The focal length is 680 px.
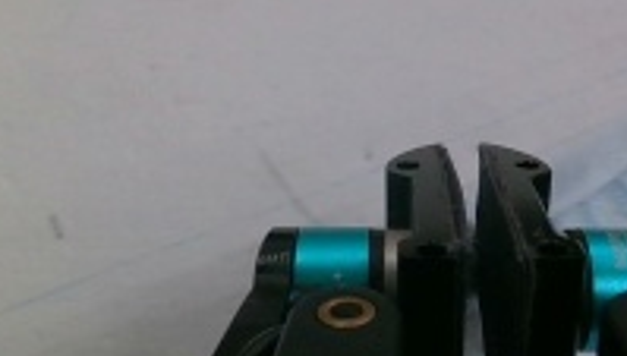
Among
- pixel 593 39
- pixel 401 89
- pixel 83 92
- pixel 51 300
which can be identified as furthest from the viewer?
pixel 593 39

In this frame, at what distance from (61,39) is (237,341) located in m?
0.103

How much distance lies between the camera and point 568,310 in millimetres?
75

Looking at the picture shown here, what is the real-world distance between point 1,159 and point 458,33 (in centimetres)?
11.6

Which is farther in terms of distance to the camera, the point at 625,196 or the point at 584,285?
the point at 625,196

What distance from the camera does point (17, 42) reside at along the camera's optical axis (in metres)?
0.151

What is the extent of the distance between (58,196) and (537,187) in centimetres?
8.8

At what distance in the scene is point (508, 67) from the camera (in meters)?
0.182

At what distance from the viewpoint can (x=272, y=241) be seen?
0.086 m

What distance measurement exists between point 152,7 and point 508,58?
0.307 ft

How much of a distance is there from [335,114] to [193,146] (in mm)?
34

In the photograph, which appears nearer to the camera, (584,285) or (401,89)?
(584,285)

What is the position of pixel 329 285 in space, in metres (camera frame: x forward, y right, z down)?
(0.083, 0.002, 0.013)

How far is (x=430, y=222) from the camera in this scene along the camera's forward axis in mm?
84

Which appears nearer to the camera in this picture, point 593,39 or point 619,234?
point 619,234

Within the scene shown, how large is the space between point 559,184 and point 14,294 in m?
0.119

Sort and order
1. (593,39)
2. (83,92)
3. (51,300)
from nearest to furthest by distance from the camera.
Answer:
(51,300) < (83,92) < (593,39)

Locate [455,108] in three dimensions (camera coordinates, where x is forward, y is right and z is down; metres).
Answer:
(0.168, 0.036, -0.017)

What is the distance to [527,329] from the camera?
0.249ft

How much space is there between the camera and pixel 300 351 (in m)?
0.065

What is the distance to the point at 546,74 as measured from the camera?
18.5cm

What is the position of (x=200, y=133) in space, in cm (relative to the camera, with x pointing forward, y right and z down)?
(14.8, -2.3, -0.9)

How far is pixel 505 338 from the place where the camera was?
0.082 meters
